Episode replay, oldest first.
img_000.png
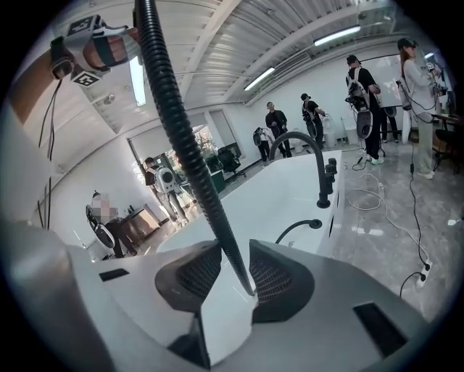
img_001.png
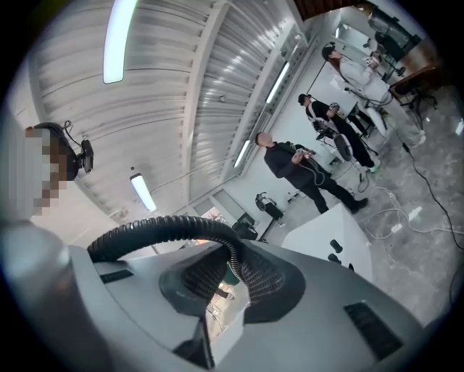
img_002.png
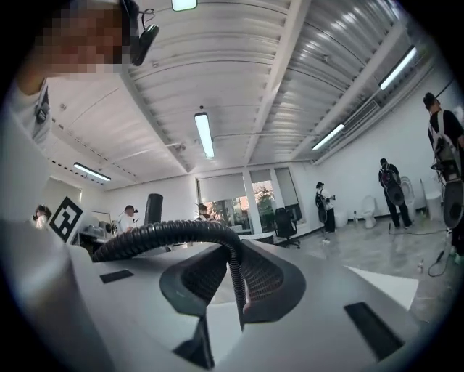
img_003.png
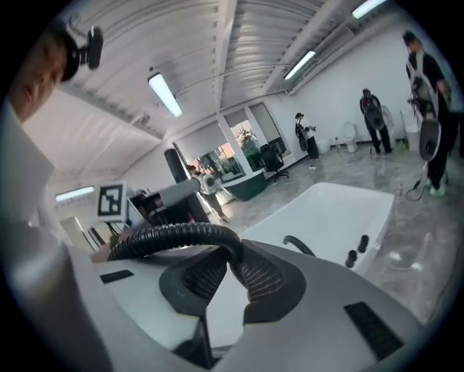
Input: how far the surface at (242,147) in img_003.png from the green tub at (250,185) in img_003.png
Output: 1.39m.
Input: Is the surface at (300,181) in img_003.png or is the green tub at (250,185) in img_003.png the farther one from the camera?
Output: The green tub at (250,185) in img_003.png.
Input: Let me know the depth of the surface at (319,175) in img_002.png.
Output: 3.77m.
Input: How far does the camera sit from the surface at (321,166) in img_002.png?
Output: 3.72m.
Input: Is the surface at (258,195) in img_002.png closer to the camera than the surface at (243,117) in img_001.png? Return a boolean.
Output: False
